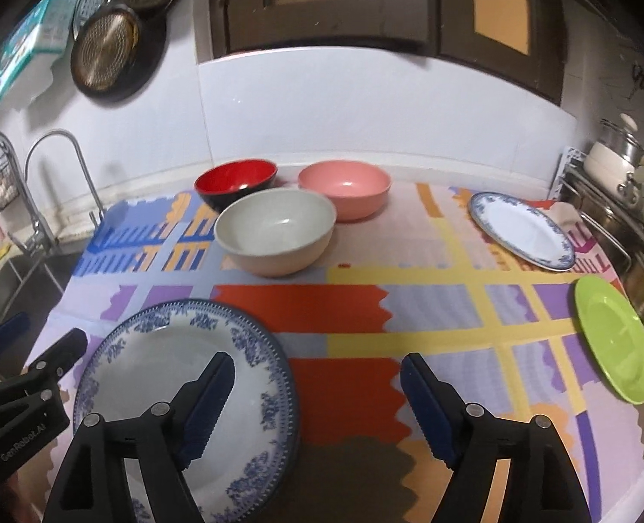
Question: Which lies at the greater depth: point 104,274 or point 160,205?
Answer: Point 160,205

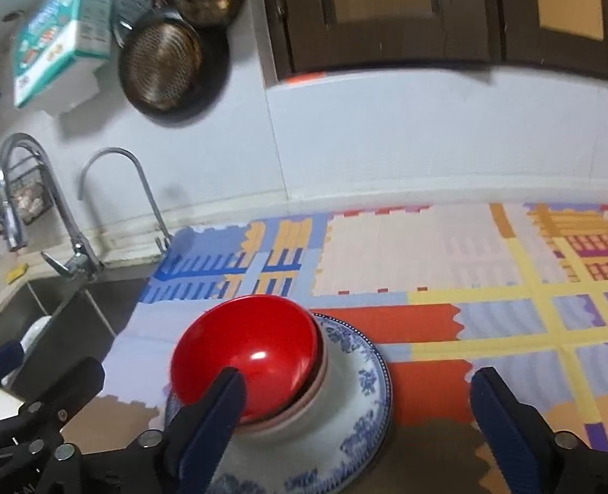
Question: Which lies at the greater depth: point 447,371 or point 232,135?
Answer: Point 232,135

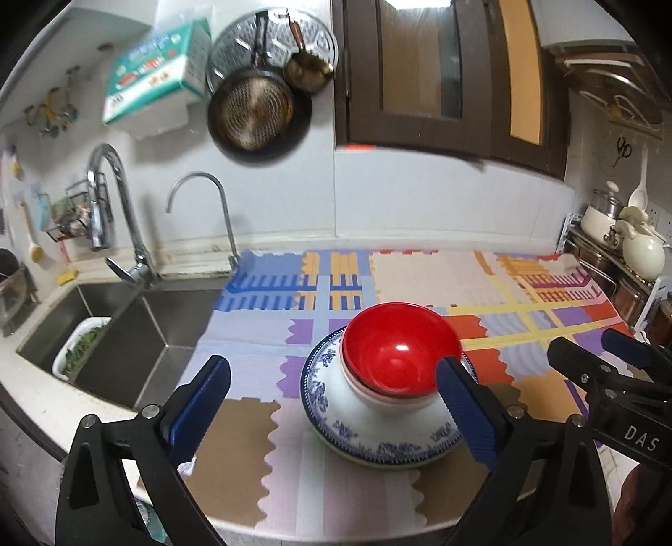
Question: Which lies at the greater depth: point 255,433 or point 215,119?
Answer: Point 215,119

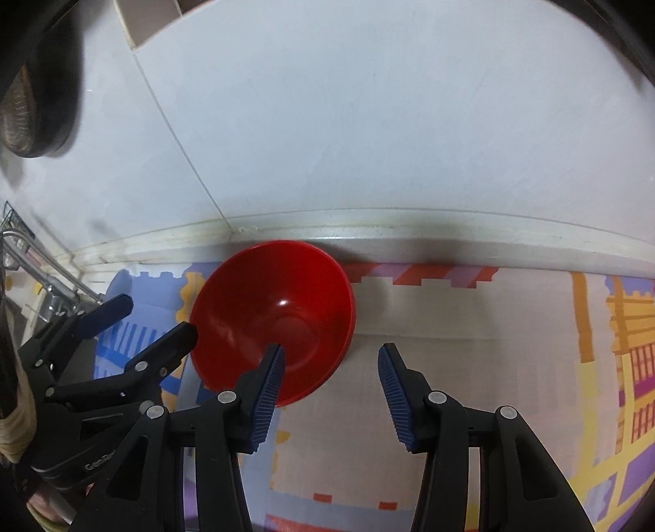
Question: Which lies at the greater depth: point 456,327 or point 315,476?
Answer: Point 456,327

